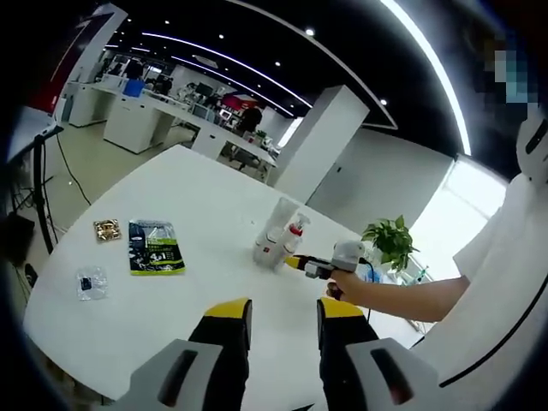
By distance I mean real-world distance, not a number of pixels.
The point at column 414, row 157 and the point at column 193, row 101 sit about 5.85 m from each other.
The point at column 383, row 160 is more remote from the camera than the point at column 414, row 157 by 0.54 m.
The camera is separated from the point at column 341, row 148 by 2.81 m.
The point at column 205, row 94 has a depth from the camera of 4.22 m.
